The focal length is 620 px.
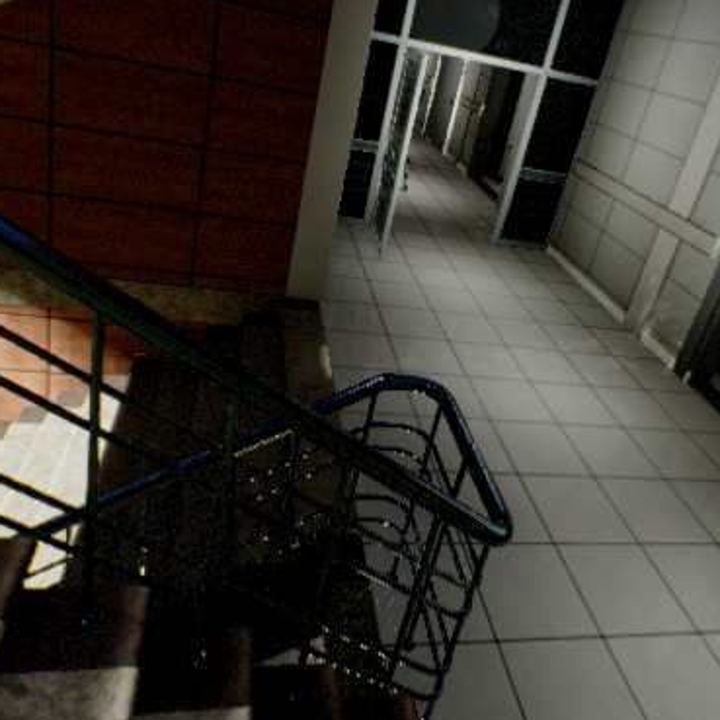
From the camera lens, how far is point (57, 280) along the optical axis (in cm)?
122

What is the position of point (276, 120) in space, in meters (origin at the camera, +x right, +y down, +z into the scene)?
(-0.60, -1.74, 4.32)

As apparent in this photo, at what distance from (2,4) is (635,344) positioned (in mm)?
5441

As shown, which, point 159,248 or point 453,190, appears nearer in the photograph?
point 159,248

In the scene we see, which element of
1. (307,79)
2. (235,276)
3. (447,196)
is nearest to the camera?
(307,79)

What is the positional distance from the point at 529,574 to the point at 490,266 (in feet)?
13.4

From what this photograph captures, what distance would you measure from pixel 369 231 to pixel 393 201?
1.01 m

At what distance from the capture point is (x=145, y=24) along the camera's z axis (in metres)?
3.88

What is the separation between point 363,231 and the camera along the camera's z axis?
22.3ft

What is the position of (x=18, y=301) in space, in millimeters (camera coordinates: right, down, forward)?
(-2523, -476, 4782)

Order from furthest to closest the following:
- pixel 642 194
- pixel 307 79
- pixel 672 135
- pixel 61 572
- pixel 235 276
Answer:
pixel 642 194 → pixel 672 135 → pixel 235 276 → pixel 307 79 → pixel 61 572

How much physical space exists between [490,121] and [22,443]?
7.89m

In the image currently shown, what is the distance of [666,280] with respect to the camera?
535 centimetres

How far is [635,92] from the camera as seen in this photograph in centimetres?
581

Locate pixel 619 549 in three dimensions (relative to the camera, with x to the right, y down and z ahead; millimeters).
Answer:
(1352, 946, 3345)

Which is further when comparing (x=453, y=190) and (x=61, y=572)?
(x=453, y=190)

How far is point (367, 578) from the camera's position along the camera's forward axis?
292 cm

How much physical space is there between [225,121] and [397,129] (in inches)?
94.0

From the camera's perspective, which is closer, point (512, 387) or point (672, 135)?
point (512, 387)

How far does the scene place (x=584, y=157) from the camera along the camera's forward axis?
21.9 ft

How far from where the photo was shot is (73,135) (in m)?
4.21

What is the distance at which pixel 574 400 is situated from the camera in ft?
14.8

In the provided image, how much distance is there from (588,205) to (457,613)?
5662mm
